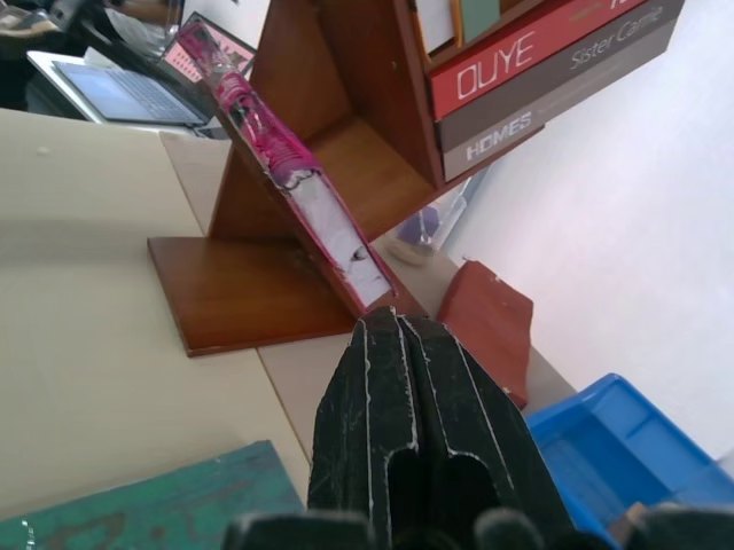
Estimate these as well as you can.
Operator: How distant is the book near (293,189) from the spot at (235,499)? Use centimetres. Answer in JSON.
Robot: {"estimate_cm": 20.5}
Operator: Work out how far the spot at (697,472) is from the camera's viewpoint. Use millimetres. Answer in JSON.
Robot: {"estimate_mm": 470}
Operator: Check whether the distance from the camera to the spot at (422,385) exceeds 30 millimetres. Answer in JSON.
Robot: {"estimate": true}
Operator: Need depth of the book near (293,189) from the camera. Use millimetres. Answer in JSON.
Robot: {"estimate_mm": 255}
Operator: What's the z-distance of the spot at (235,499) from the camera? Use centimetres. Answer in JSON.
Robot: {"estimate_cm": 29.6}
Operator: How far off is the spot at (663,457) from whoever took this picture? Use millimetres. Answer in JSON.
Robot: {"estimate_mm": 493}
